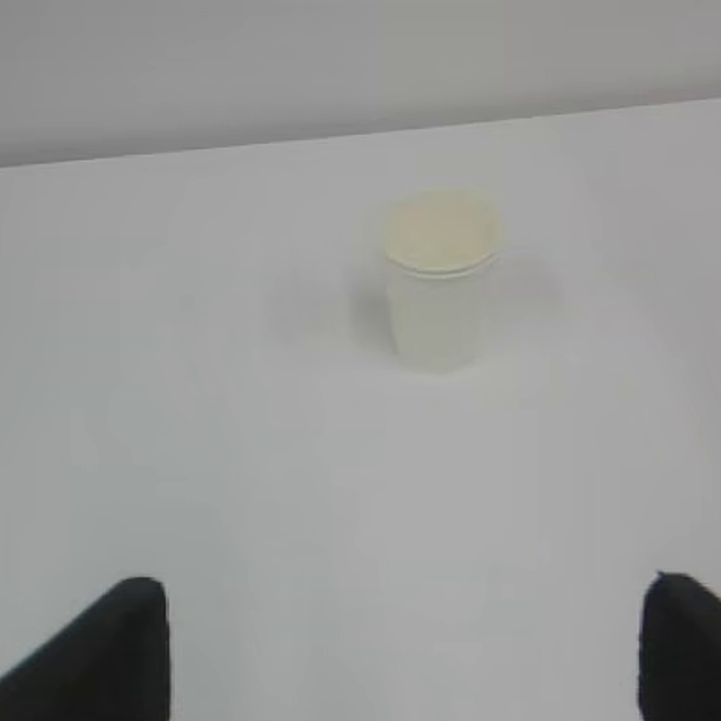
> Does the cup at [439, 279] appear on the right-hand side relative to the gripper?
Yes
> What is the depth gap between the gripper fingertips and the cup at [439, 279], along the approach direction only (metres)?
0.364
